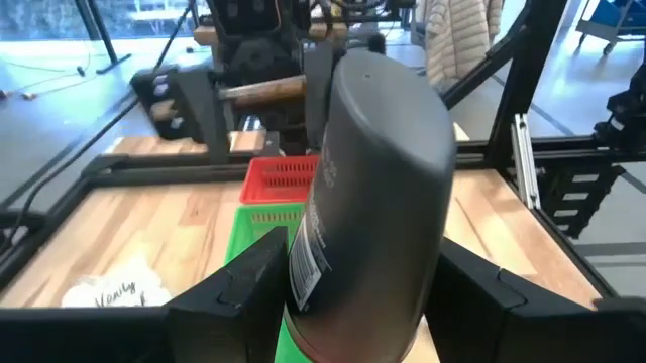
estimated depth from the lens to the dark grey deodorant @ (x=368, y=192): 63 mm
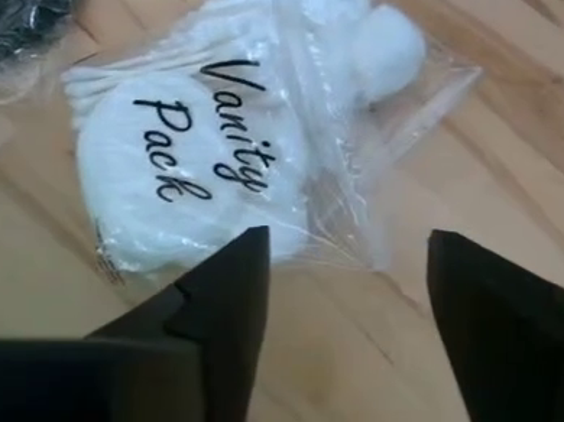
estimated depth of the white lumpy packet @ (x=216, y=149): 148 mm
